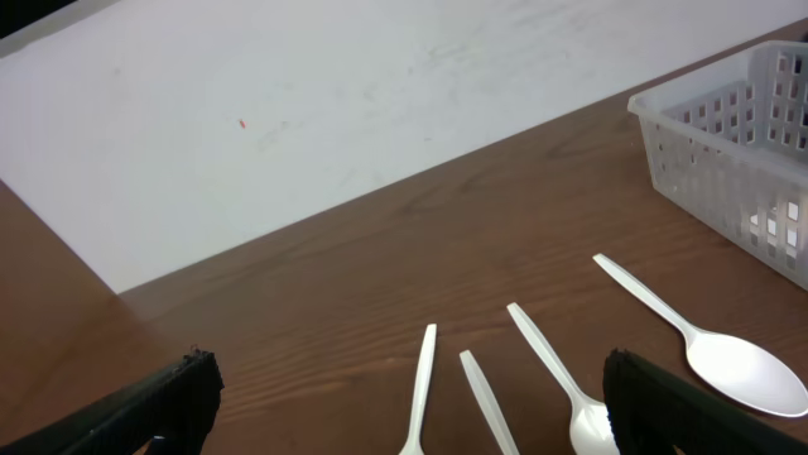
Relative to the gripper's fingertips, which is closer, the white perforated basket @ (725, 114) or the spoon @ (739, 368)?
spoon
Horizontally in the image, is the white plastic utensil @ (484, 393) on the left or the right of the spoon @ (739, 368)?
left
